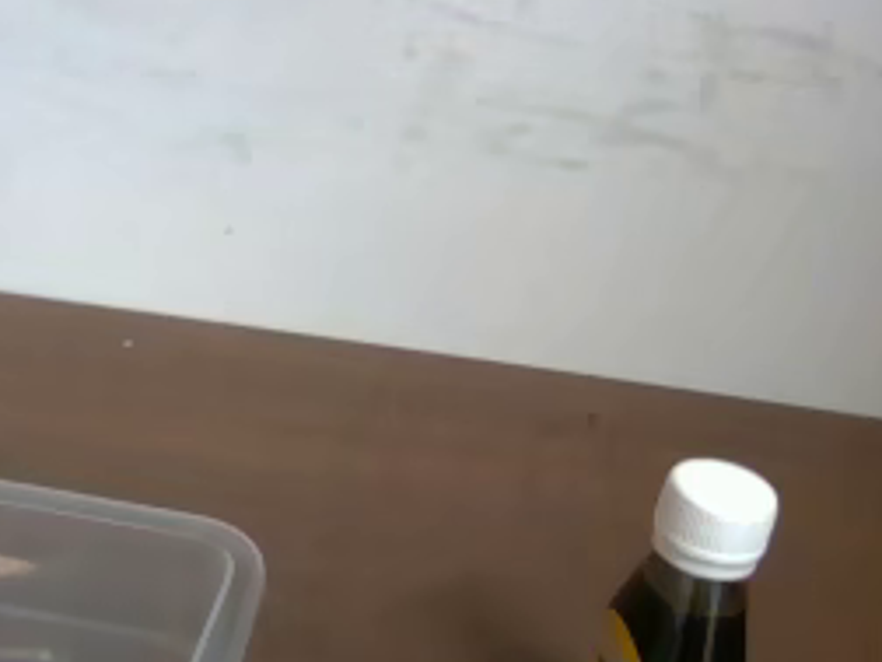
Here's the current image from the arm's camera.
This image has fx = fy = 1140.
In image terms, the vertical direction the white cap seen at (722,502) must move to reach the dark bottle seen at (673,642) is down.
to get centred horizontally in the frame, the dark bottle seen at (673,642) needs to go left.
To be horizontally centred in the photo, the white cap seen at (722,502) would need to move left.
